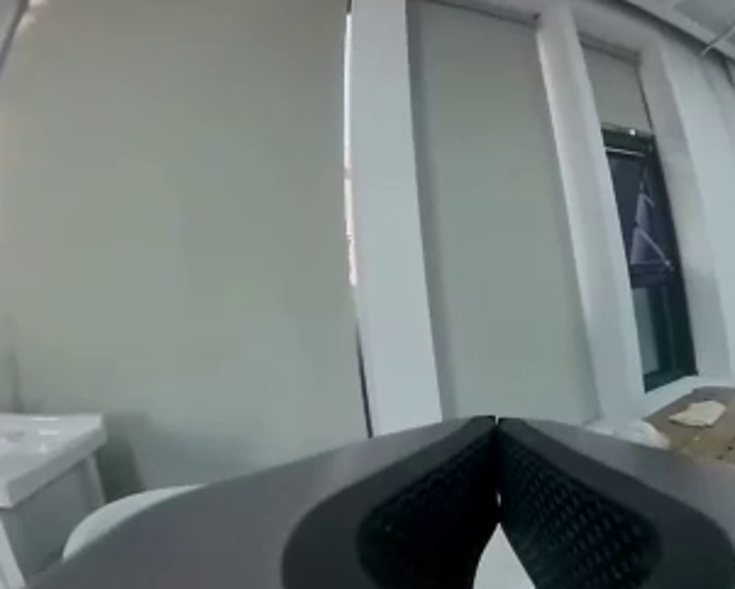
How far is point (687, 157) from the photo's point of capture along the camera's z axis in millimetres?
1490

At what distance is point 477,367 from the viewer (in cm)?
139.0

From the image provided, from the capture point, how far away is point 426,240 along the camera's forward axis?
4.564ft

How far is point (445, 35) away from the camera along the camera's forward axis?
4.773 ft

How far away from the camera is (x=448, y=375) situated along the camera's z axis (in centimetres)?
137.2

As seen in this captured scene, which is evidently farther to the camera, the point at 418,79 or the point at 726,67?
the point at 726,67

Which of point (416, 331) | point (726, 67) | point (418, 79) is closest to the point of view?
point (416, 331)

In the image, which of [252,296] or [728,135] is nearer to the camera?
[252,296]

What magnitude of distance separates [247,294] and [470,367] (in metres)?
0.83

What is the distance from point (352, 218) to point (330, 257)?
16.1cm

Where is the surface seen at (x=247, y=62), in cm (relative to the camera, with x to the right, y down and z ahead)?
(-50.8, -85.3, 130.2)

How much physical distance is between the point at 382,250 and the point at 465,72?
0.97 m

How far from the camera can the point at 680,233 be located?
5.350 ft

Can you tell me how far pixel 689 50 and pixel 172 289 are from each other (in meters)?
3.28

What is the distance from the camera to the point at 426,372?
1.21 meters

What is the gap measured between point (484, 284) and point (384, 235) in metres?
0.47

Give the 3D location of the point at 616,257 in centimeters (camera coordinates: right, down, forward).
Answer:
(103.5, -13.5, 131.1)

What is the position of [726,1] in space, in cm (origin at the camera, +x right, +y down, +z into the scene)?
(220.8, -194.3, 117.5)

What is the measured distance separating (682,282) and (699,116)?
1116mm

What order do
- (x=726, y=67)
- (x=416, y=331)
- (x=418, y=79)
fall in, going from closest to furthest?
(x=416, y=331), (x=418, y=79), (x=726, y=67)

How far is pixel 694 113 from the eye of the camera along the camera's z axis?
149.8 centimetres

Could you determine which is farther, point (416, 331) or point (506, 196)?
point (506, 196)

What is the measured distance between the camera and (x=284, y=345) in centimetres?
129.1
